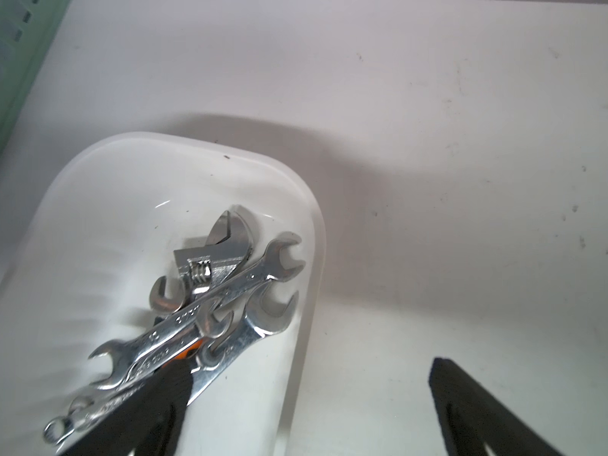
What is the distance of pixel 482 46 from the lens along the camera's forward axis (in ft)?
0.759

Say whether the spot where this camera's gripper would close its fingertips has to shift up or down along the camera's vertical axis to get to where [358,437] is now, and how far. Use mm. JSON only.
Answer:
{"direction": "down", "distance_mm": 72}

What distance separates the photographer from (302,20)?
0.248 meters

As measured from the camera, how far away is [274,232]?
0.195 meters

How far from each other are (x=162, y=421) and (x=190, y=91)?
238mm

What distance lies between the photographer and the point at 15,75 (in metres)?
0.221

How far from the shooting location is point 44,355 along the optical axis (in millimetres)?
156

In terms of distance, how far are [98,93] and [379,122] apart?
0.258m

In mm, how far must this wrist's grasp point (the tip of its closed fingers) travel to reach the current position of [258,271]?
94

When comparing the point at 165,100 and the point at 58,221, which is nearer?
the point at 58,221

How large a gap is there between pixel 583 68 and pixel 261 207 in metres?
0.304

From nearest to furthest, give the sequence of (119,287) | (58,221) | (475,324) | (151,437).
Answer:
(151,437) → (58,221) → (475,324) → (119,287)

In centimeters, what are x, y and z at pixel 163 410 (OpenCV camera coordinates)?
(-4.4, 5.4, 8.1)

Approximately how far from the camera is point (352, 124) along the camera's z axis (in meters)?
0.215

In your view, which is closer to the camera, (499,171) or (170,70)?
(499,171)

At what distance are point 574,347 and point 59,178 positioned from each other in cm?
33.9

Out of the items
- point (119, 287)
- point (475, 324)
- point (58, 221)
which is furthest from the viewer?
point (119, 287)

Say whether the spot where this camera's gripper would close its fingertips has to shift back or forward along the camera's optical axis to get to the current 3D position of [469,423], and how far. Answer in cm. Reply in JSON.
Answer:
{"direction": "back", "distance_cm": 2.0}

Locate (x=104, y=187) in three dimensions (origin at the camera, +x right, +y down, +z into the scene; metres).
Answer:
(-0.130, -0.025, 0.168)

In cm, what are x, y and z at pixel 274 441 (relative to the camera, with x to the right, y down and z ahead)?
(-1.8, 12.7, 16.4)

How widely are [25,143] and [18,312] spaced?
0.556ft

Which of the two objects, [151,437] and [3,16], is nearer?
[151,437]

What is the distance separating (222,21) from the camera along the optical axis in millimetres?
253

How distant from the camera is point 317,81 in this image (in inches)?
9.03

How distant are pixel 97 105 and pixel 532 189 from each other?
0.376m

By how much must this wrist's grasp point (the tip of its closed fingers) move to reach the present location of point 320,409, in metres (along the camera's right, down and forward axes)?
(0.009, 0.059, 0.070)

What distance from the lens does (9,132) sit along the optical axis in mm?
225
